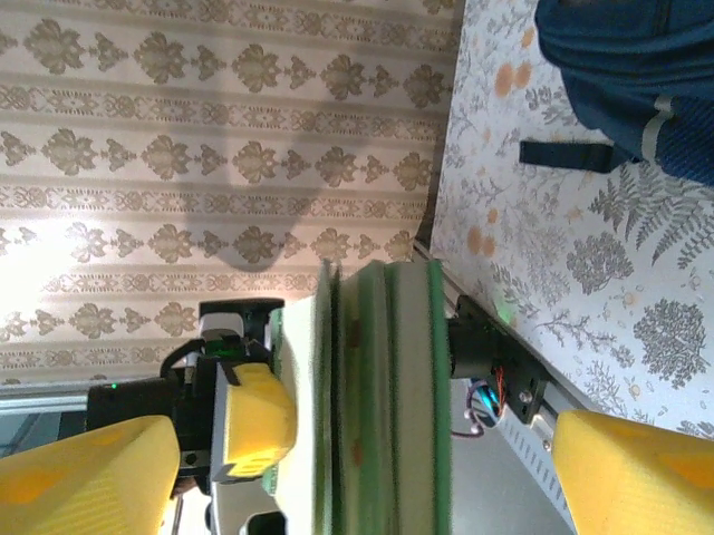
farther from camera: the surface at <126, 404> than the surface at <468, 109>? No.
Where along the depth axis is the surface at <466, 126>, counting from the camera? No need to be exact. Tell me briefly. Roughly 24 in from the viewpoint.
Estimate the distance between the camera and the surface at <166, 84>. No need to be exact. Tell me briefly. 25 in.
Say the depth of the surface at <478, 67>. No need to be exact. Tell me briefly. About 23 in from the camera.
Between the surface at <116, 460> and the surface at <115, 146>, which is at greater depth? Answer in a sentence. That's the surface at <115, 146>.
